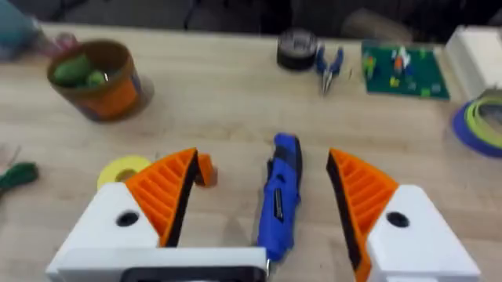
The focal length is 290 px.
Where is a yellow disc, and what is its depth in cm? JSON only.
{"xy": [129, 164], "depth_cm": 47.0}
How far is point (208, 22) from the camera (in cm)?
223.3
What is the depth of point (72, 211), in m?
0.440
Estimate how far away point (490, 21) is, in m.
1.770
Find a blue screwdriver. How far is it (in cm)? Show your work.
Pixel: (281, 190)
Endpoints: (272, 261), (290, 135)
Apparent size = sqrt((290 - 272)^2 + (261 - 135)^2) = 127 px
Real size: about 19.8 cm
Distance from the camera = focal length * real size / apparent size = 290 * 19.8 / 127 = 45.2 cm
